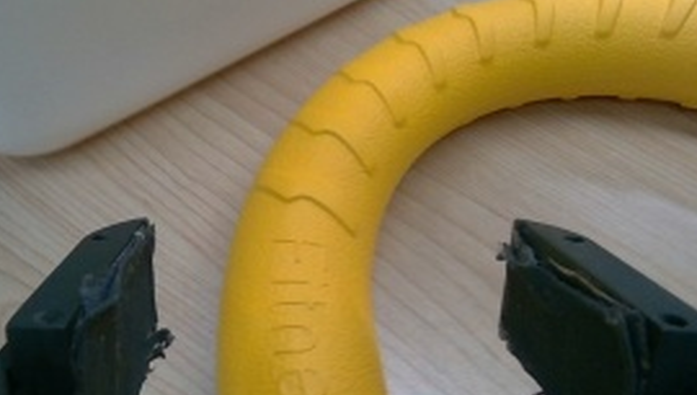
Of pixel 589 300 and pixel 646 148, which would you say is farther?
pixel 646 148

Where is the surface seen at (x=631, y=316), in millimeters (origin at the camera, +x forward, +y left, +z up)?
(74, -35, -15)

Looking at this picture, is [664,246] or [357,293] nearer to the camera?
[357,293]

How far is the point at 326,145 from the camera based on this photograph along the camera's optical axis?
6.40 inches

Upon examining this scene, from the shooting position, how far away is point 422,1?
279 mm

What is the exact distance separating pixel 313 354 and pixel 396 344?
2.11 inches

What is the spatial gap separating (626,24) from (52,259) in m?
0.215

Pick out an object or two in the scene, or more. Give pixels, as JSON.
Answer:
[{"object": "ring", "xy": [303, 290]}]

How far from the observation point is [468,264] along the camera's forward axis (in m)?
0.191

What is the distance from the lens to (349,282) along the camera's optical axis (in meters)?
0.141

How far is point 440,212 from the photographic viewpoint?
202 mm

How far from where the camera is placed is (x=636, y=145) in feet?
0.754

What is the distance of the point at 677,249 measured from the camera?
7.95 inches

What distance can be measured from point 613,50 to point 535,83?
28 mm

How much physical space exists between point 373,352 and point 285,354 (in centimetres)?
2.3

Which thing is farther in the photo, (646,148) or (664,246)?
(646,148)

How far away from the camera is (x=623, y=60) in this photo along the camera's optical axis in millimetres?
218

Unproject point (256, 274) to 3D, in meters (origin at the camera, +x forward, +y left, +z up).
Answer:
(0.136, 0.023, -0.019)
